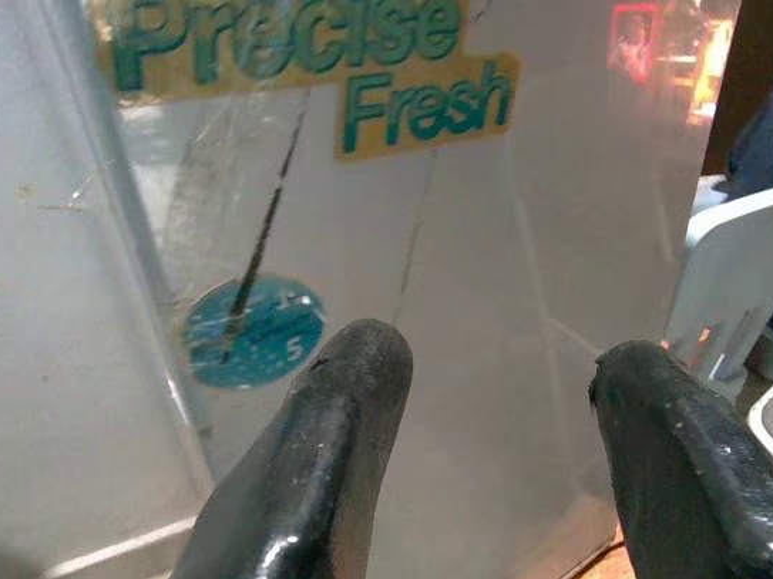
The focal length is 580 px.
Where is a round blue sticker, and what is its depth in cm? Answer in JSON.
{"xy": [249, 352], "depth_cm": 29.4}
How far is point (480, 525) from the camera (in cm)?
51.1
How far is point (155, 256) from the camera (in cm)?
24.9
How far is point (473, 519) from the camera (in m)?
0.497
